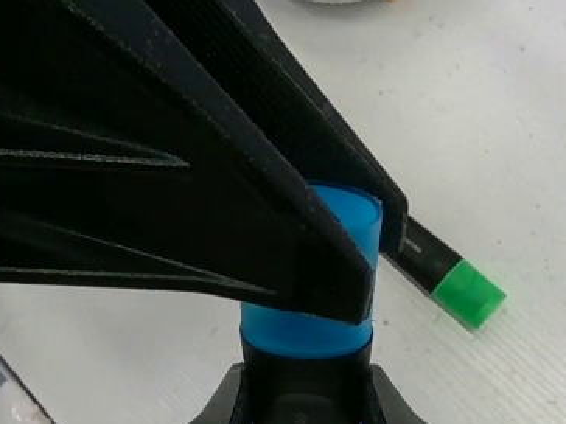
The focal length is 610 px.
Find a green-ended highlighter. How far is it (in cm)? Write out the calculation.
Location: (434, 267)
Opposite edges: (427, 293), (459, 255)
Size in pixels = sqrt((459 - 427)^2 + (293 - 255)^2) = 50 px
Real size: about 2.8 cm
Distance from the camera = focal length * real size / size in pixels = 610 * 2.8 / 50 = 34.2 cm
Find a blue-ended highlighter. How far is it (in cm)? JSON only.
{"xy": [307, 362], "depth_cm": 12.8}
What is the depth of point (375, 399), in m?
0.122
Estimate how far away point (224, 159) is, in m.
0.087
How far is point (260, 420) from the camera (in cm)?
14.5
